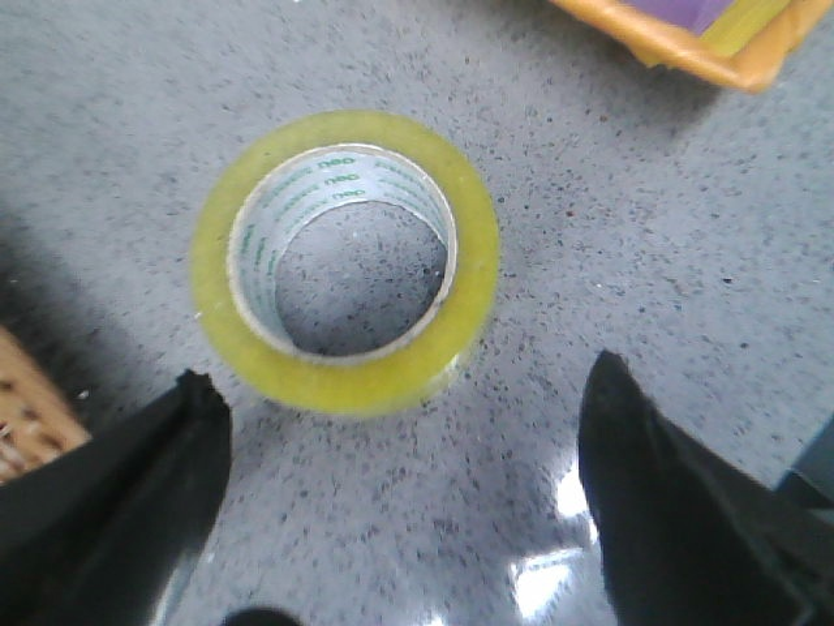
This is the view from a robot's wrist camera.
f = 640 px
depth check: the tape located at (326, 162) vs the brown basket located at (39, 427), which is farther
The tape is further.
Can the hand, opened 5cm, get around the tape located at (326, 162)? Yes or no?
No
